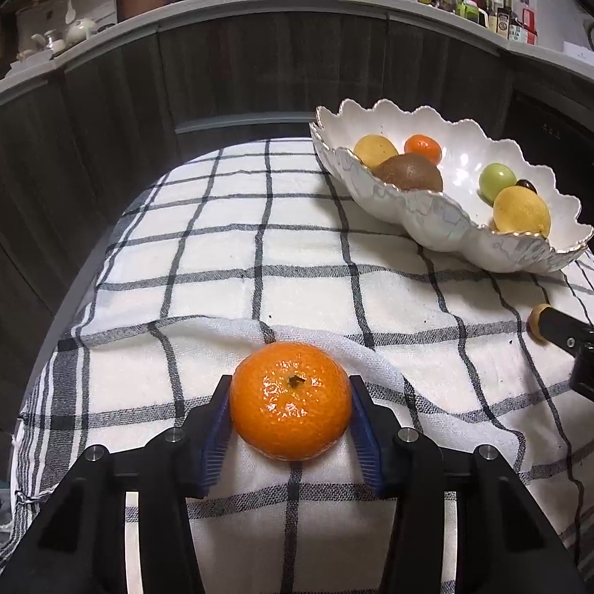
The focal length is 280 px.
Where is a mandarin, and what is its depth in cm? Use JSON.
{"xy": [289, 395], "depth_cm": 9.1}
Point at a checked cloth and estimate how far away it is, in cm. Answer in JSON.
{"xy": [246, 248], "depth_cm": 19.7}
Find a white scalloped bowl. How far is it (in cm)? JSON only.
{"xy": [452, 219], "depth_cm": 13.2}
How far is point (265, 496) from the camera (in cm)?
10.1
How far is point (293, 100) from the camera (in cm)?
61.0
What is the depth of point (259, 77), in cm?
55.0
